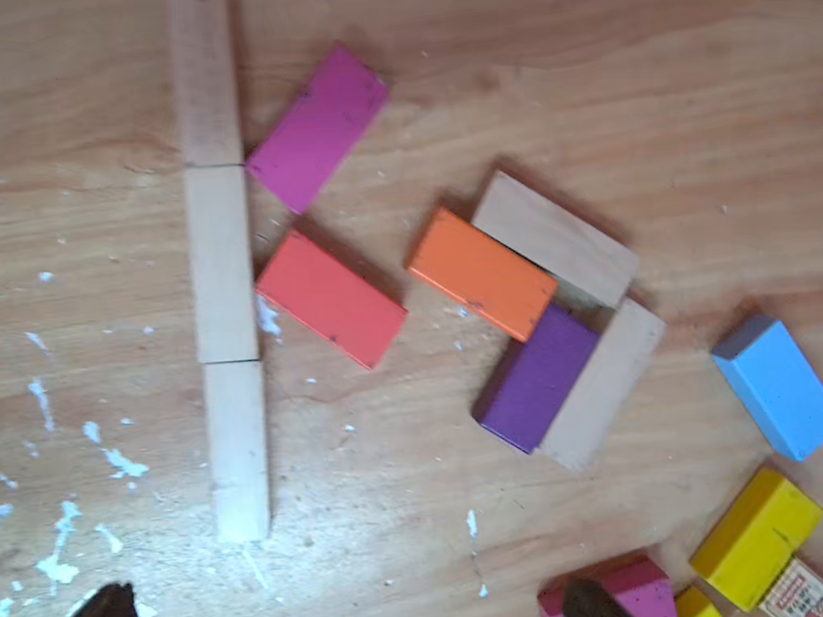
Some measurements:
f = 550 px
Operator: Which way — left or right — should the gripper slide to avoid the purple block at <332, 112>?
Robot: Right
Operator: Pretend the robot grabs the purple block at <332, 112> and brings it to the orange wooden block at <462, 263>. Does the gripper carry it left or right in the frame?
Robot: Right
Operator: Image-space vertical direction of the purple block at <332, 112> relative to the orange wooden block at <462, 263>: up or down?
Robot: Up
